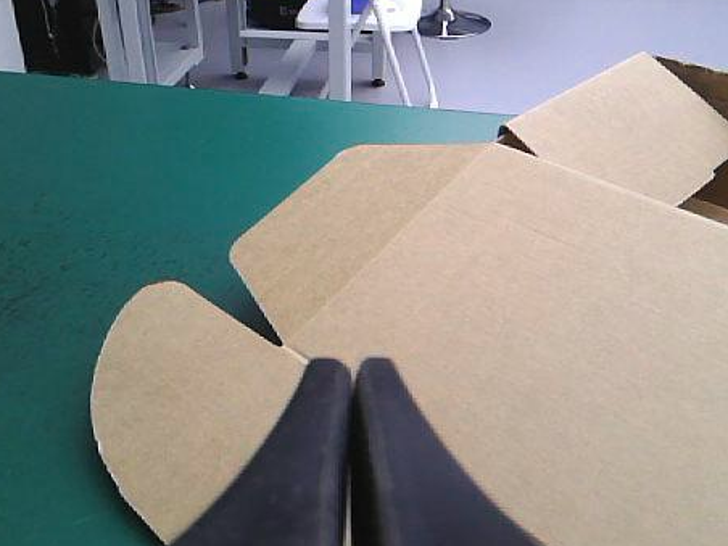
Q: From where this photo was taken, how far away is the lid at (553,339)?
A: 380 mm
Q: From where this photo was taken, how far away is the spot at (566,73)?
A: 3278 mm
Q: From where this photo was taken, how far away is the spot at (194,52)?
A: 3090 mm
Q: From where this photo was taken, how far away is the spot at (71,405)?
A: 417 mm
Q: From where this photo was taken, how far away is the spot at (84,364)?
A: 443 mm
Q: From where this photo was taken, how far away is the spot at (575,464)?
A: 338 mm
